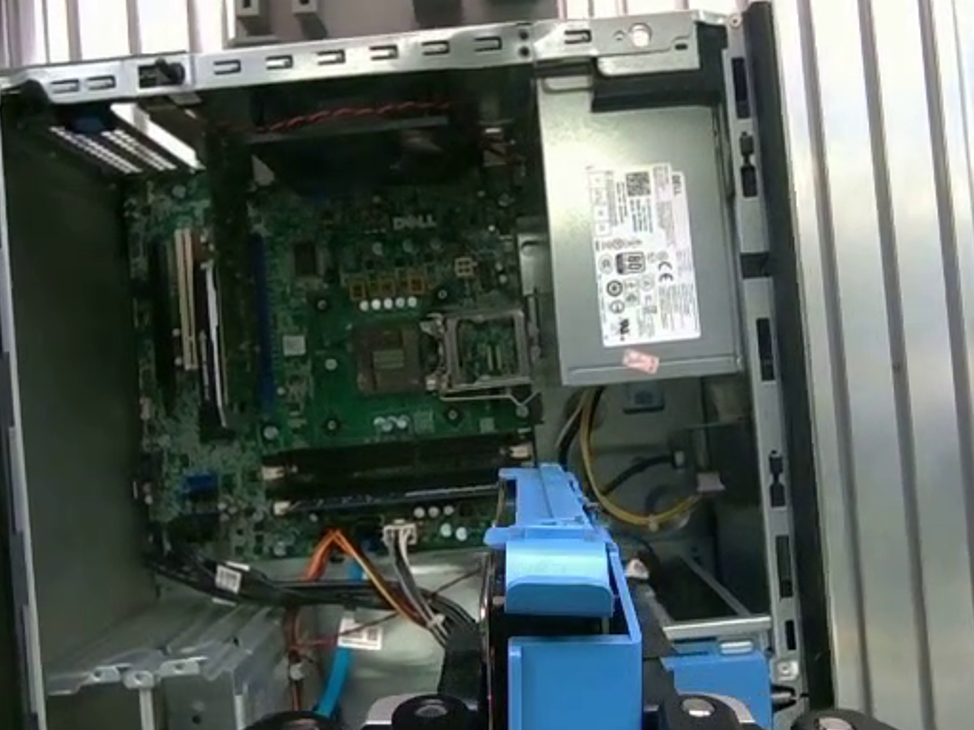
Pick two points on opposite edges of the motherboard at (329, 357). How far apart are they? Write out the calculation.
Physical span ≈ 24.5 cm
Opposite edges: (138, 366), (533, 349)
Span in pixels = √((533 − 138)² + (366 − 349)²) = 395 px
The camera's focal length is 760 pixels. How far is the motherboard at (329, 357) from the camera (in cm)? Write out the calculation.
Distance = focal length × physical span / span in pixels = 760 × 24.5 / 395 = 47.1 cm
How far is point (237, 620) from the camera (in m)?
0.408
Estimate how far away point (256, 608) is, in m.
0.426
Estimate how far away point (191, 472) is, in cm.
46.6
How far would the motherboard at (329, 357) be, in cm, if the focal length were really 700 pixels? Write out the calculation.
Distance = focal length × physical span / span in pixels = 700 × 24.5 / 395 = 43.4 cm
